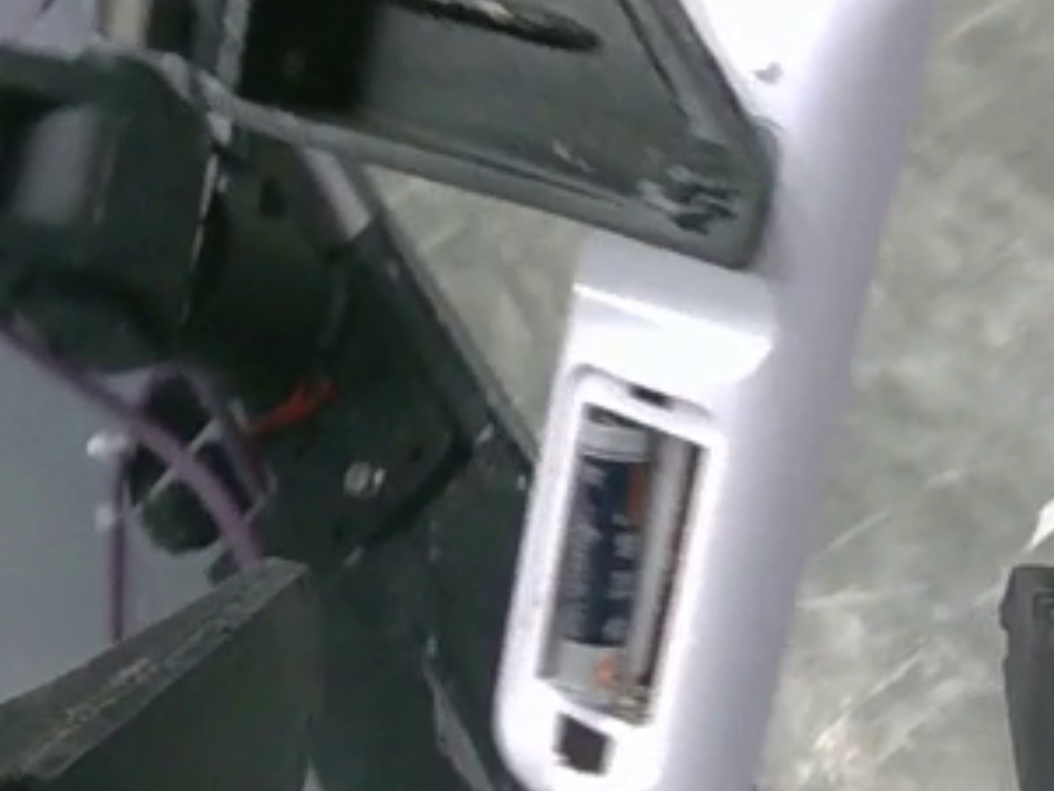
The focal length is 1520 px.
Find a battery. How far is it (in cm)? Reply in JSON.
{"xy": [635, 460], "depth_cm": 21.9}
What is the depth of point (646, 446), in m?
0.217
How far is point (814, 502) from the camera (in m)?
0.218
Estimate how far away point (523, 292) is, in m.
0.528
